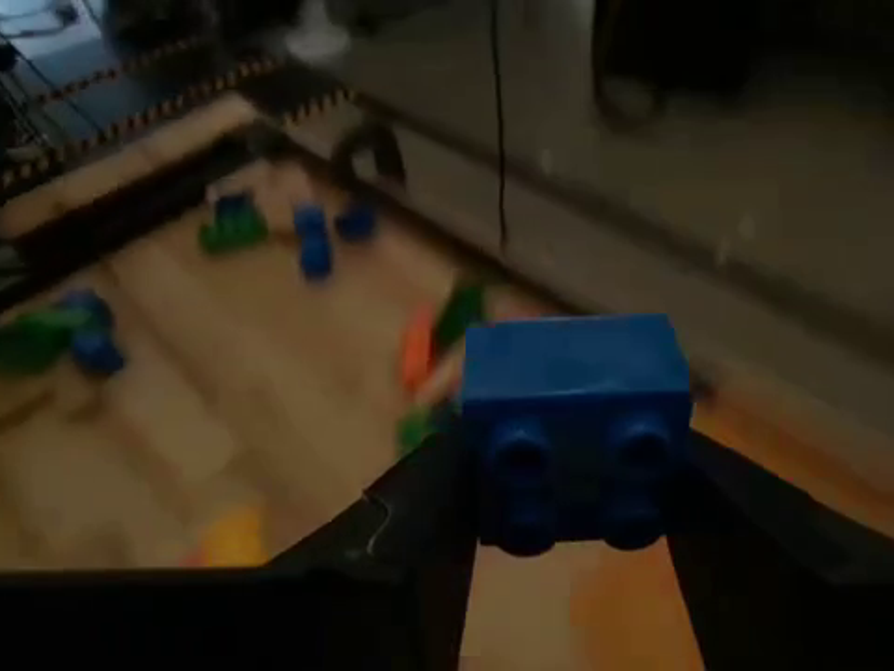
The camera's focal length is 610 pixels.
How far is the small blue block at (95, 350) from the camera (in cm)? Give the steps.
Real size: about 4.1 cm
Opposite edges: (84, 329), (107, 374)
Apparent size = sqrt((107 - 84)^2 + (374 - 329)^2) = 51 px
Distance from the camera = focal length * real size / apparent size = 610 * 4.1 / 51 = 49.0 cm
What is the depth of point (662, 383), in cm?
8.7
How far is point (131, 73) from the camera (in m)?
2.687
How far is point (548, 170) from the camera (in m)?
2.156
